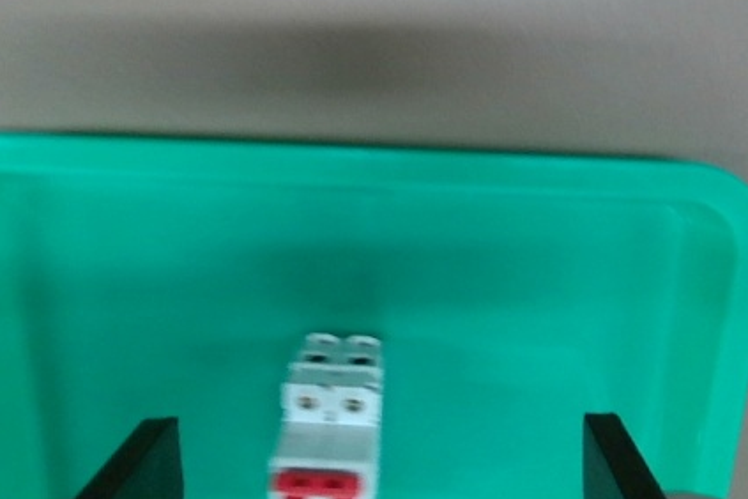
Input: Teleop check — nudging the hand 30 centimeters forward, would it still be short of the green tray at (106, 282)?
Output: No.
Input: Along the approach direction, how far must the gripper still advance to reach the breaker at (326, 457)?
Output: Around 3.0 inches to go.
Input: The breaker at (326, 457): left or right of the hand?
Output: Left, that's it.
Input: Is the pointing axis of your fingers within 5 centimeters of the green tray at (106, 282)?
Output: No.
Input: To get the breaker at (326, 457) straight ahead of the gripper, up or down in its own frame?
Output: The gripper should go down.
